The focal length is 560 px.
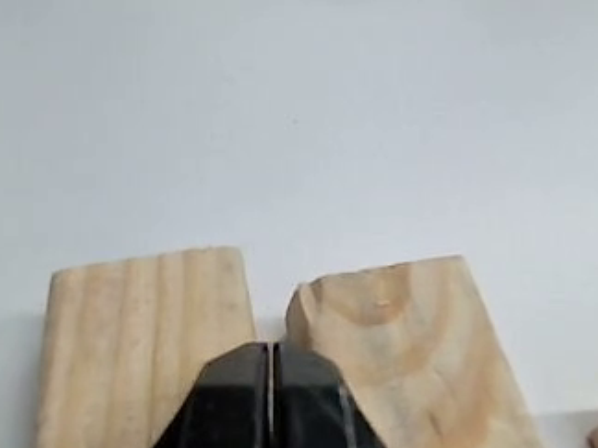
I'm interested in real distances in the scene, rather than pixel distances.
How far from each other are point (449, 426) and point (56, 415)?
0.068 m

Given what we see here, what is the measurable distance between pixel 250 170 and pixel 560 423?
0.105m

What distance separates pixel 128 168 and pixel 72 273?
2.31 inches

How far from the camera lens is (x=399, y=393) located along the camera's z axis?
0.317 feet

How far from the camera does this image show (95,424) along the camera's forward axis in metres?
0.086

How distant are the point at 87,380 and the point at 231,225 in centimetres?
6.7

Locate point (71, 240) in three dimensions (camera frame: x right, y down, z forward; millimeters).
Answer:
(-59, 4, 141)

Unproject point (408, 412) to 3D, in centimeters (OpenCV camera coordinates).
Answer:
(1.9, 3.2, 9.4)

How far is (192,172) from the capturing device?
16.6cm

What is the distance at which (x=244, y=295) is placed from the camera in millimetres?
108

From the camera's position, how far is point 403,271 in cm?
12.0

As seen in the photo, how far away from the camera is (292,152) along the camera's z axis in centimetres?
18.0

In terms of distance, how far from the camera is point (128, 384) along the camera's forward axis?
0.093 m

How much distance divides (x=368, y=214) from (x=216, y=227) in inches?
1.74

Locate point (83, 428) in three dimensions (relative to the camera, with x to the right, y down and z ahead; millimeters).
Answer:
(-35, 34, 86)

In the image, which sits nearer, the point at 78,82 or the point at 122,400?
the point at 122,400

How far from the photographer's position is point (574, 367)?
137mm

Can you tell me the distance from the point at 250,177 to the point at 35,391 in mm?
86

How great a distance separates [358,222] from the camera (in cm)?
16.2
